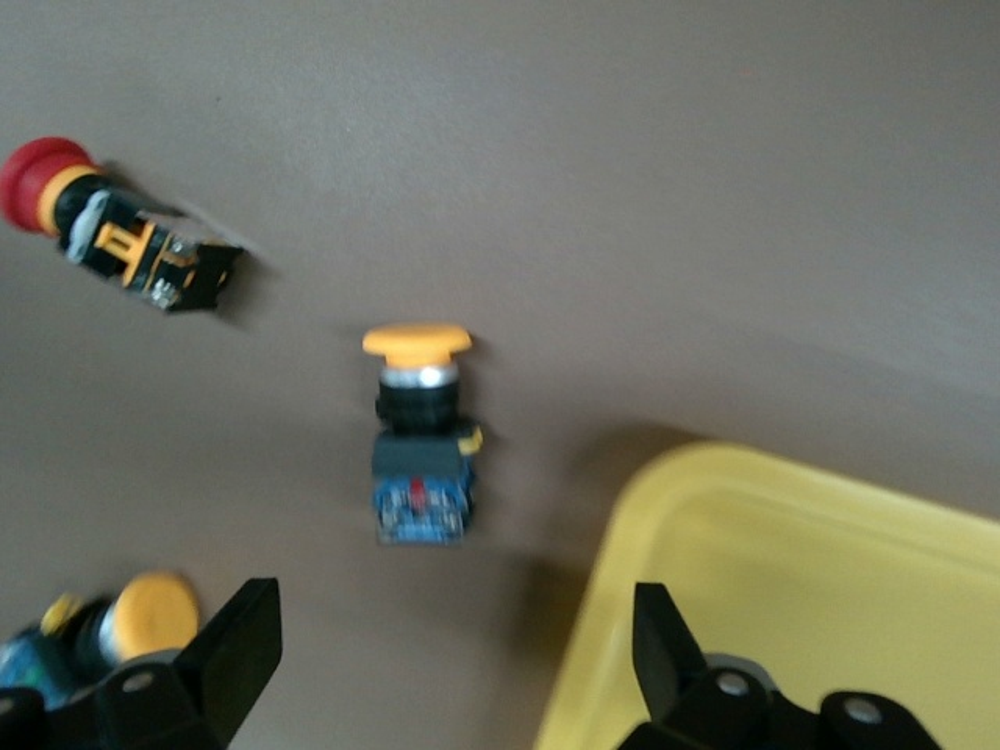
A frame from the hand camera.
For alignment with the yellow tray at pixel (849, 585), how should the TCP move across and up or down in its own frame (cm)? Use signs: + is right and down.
(14.8, 3.1)
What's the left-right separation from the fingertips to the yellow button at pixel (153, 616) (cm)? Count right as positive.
-13.0
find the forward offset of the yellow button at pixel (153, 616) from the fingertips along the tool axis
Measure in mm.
74
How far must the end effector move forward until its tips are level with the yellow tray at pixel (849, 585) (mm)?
69
